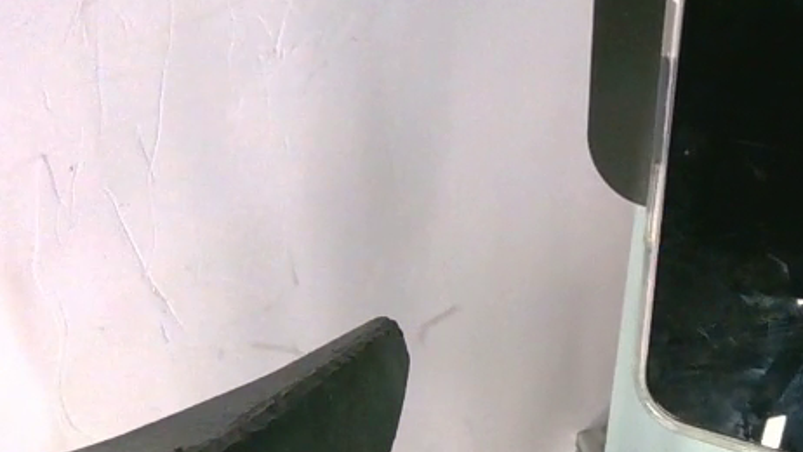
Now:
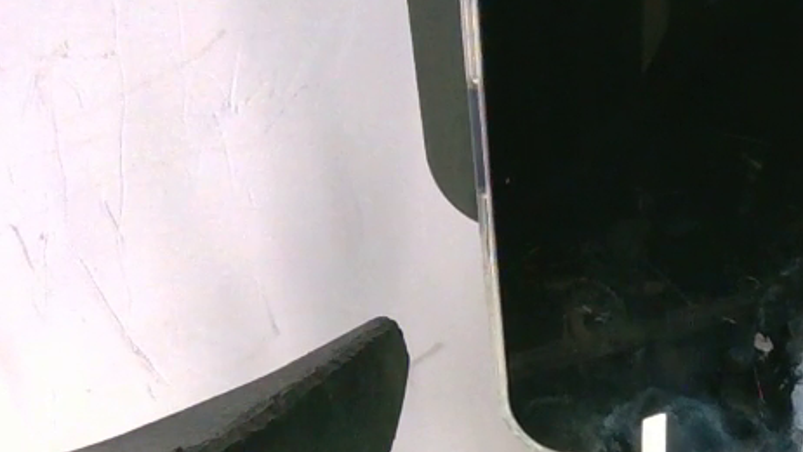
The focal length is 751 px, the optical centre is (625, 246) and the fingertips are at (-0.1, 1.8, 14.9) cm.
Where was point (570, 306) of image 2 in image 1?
[727, 280]
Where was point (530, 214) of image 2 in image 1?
[700, 187]
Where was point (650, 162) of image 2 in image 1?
out of view
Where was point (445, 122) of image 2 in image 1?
[619, 93]
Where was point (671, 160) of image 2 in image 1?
out of view
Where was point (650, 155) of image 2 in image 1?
out of view
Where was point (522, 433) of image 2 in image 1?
[653, 404]
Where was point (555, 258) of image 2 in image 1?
[718, 231]
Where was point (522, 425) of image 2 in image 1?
[655, 396]
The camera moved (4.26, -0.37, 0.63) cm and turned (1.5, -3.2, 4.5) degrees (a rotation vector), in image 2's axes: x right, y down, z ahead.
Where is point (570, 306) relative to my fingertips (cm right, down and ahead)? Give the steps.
Same point in image 1: (727, 280)
Lens distortion: small
With the camera's turn undone = (727, 280) rotated by (-1.5, 3.2, -4.5) degrees = (773, 290)
Disparity in x = 773 − 570 = 203 px
Pixels from centre = 773 − 625 = 148 px
Depth = (focal length × move right − pixels from centre × move ahead) ÷ disparity = (751 × 4.26 − 148 × 0.63) ÷ 203 = (3199.26 − 93.24) ÷ 203 = 3106.02 ÷ 203 = 15.3 cm
Right of the camera = (x − centre x) × depth ÷ focal length = (570 − 625) × 15.3 ÷ 751 = -1.1 cm
Down from the camera = (y − centre y) × depth ÷ focal length = (306 − 246) × 15.3 ÷ 751 = 1.2 cm
From the fingertips = (right, down, depth) − fingertips = (-1.1, 1.2, 15.3) − (-0.1, 1.8, 14.9) = (-1.0, -0.6, 0.4) cm
Between the fingers? maybe
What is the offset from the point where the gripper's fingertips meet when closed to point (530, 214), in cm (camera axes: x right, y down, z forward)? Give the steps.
Same point in image 1: (700, 187)
Lens distortion: small
With the camera's turn undone = (700, 187) rotated by (-1.5, 3.2, -4.5) degrees = (738, 199)
Disparity in x = 738 − 530 = 208 px
Pixels from centre = 738 − 625 = 113 px
Depth = (focal length × move right − pixels from centre × move ahead) ÷ disparity = (751 × 4.26 − 113 × 0.63) ÷ 208 = (3199.26 − 71.19) ÷ 208 = 3128.07 ÷ 208 = 15.0 cm
Right of the camera = (x − centre x) × depth ÷ focal length = (530 − 625) × 15.0 ÷ 751 = -1.9 cm
Down from the camera = (y − centre y) × depth ÷ focal length = (214 − 246) × 15.0 ÷ 751 = -0.6 cm
From the fingertips = (right, down, depth) − fingertips = (-1.9, -0.6, 15.0) − (-0.1, 1.8, 14.9) = (-1.8, -2.4, 0.1) cm
Between the fingers? no
